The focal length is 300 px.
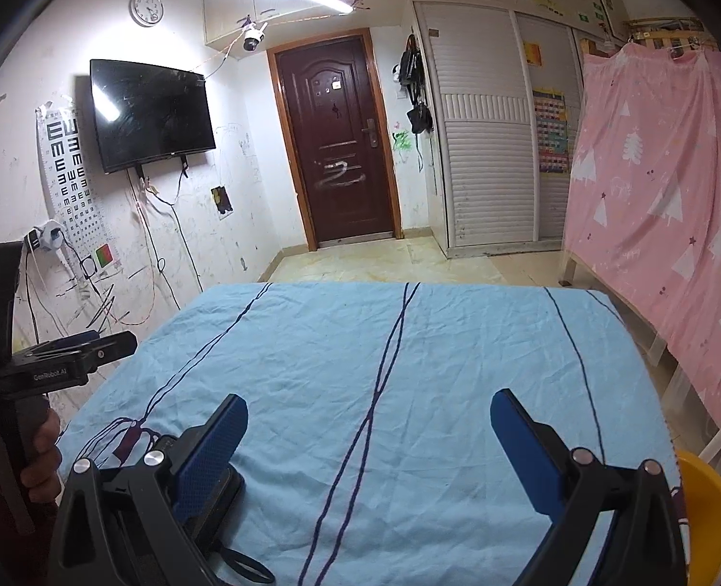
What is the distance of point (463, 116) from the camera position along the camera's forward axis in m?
1.67

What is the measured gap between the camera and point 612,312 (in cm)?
23.2

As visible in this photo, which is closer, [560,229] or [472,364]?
[472,364]

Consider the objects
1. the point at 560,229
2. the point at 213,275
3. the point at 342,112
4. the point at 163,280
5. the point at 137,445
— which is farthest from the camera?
the point at 342,112

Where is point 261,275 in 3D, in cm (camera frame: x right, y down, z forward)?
(-81.4, -14.9, 234.0)

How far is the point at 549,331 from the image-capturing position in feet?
0.77

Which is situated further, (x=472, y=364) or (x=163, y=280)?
(x=163, y=280)

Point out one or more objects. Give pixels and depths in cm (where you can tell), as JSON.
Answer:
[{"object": "blue-clothed tabletop", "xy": [412, 351], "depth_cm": 24.9}, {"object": "yellow bin", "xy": [701, 519]}]

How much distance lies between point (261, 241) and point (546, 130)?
2493mm

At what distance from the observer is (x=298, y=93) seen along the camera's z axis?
2151 millimetres

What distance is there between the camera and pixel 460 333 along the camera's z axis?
0.844 feet

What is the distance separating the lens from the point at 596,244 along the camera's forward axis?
1205 mm

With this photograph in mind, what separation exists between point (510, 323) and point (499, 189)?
2.03m

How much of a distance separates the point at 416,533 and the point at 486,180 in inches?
86.15

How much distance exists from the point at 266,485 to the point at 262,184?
273.5cm

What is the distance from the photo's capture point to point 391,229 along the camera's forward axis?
275.8 centimetres

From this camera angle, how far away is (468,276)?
6.300 ft

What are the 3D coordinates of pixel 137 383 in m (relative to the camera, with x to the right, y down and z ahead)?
(-0.255, 0.098, 0.253)
